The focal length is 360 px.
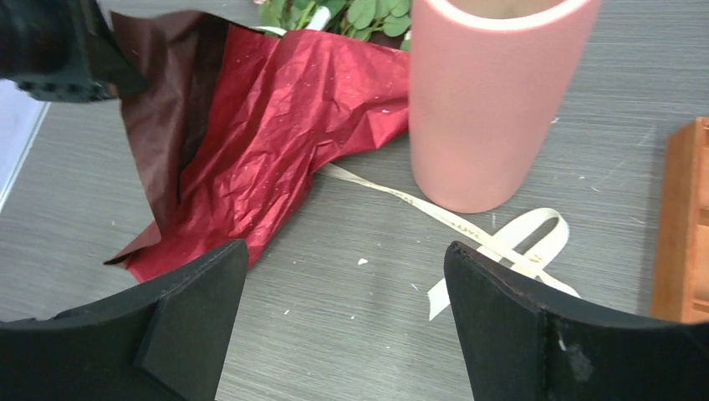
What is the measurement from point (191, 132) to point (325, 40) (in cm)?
19.0

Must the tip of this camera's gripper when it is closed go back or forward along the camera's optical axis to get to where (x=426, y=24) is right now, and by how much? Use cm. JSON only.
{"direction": "forward", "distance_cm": 3.3}

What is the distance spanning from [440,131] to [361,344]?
0.827 ft

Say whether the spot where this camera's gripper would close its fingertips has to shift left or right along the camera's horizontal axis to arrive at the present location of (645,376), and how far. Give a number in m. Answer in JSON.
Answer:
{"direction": "right", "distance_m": 0.046}

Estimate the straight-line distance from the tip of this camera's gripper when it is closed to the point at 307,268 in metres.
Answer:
0.290

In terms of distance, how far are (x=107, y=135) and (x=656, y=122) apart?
73.1 centimetres

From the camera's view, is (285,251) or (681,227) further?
(285,251)

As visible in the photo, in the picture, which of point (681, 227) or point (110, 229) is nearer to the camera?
point (681, 227)

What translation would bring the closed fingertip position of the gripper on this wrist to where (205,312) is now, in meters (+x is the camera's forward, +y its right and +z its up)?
(-0.042, -0.040, -0.014)

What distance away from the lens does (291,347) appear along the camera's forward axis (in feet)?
1.344

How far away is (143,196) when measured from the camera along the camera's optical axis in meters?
0.512

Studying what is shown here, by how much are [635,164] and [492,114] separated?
277mm

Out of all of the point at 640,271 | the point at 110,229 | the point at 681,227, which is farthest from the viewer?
the point at 110,229

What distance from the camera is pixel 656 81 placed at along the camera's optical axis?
0.399 meters

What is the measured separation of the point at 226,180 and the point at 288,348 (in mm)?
216

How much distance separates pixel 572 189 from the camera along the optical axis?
0.388 m

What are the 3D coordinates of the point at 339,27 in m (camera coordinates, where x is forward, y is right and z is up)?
(0.481, -0.015, 0.237)

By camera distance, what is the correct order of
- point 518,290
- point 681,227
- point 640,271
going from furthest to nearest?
point 640,271 → point 681,227 → point 518,290

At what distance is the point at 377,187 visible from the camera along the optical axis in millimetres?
437

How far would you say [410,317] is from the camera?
39.1cm

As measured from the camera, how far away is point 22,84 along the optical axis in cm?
27.0

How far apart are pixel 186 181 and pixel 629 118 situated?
52.3 centimetres

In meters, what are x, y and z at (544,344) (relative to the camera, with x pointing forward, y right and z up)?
(0.073, 0.040, -0.029)

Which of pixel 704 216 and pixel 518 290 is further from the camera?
pixel 704 216

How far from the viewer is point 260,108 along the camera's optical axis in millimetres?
456

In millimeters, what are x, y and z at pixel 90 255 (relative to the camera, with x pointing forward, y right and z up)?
(504, -365, -71)

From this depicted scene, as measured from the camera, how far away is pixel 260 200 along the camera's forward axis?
0.438 m
